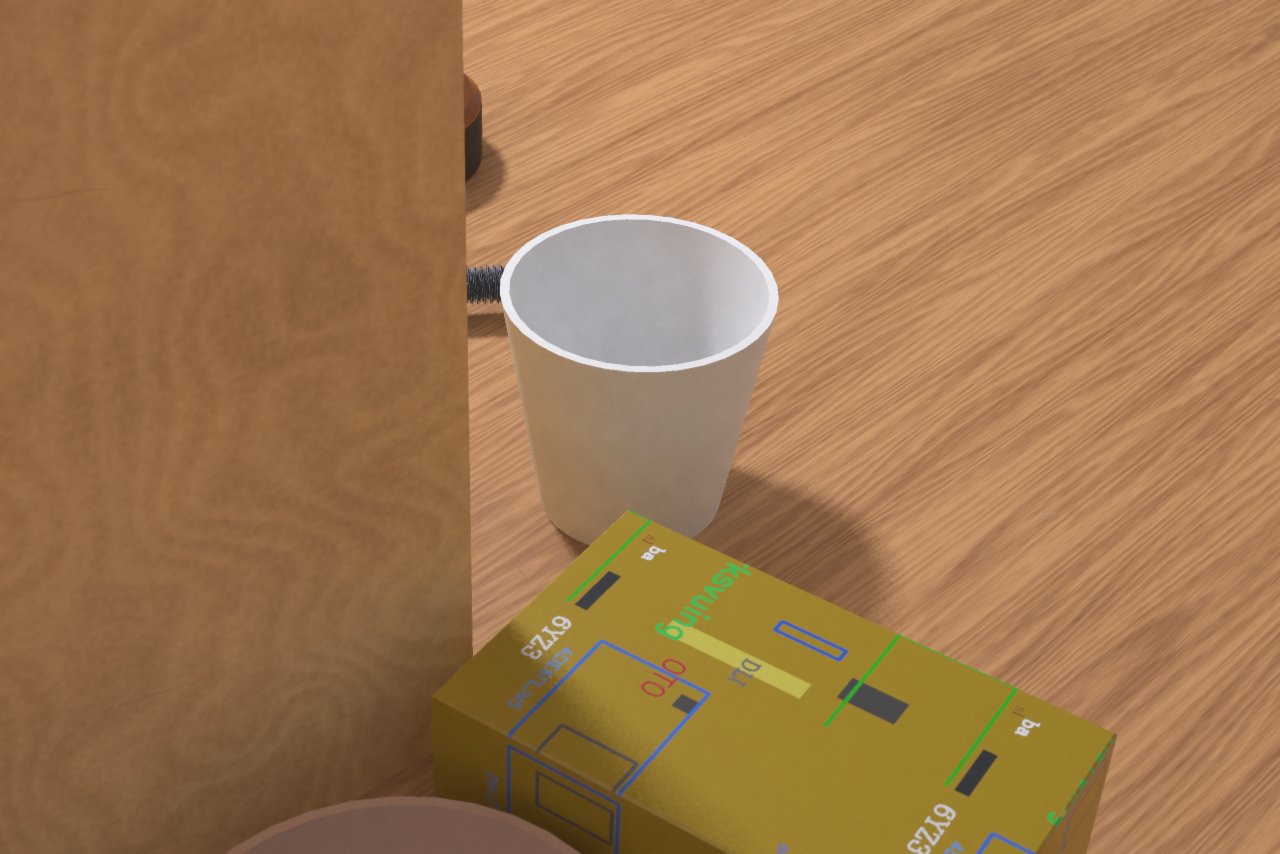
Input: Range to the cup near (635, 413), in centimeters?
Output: Around 64.1 cm.
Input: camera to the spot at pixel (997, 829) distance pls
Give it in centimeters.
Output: Around 52.4 cm.
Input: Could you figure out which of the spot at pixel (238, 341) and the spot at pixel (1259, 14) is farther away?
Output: The spot at pixel (1259, 14).
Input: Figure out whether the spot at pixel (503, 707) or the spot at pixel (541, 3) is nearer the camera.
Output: The spot at pixel (503, 707).
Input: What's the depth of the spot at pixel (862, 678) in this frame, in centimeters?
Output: Around 56.6 cm.
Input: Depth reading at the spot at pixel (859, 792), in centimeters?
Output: Around 53.2 cm.
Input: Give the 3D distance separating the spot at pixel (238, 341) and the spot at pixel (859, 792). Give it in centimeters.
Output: Around 19.8 cm.
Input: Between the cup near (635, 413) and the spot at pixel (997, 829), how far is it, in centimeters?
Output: Around 18.4 cm.
